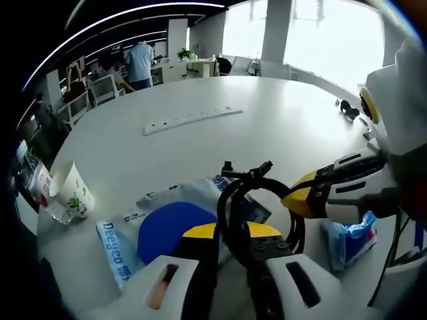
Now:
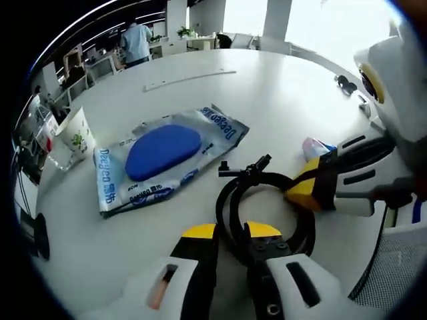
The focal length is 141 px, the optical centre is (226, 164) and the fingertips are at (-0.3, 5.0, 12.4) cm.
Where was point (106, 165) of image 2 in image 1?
[114, 243]
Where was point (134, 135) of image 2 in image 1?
[139, 208]
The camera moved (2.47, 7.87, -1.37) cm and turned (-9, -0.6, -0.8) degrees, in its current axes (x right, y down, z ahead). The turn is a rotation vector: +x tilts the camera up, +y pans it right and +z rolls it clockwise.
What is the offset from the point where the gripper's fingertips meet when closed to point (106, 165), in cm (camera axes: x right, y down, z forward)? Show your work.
In image 1: (114, 243)
Lens distortion: too large to triangulate
Depth by eye: about 14.4 cm
Right of the camera: about -16.8 cm
Down from the camera: about 0.2 cm
Offset = (right, down, depth) - fingertips = (-16.8, 0.2, 14.4) - (-0.3, 5.0, 12.4) = (-16.5, -4.8, 2.0) cm
Between the fingers? no
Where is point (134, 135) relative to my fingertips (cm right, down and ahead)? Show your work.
In image 1: (139, 208)
Lens distortion: too large to triangulate
Depth by eye: about 18.4 cm
Right of the camera: about -14.4 cm
Down from the camera: about -4.6 cm
Offset = (right, down, depth) - fingertips = (-14.4, -4.6, 18.4) - (-0.3, 5.0, 12.4) = (-14.1, -9.6, 6.0) cm
Between the fingers? no
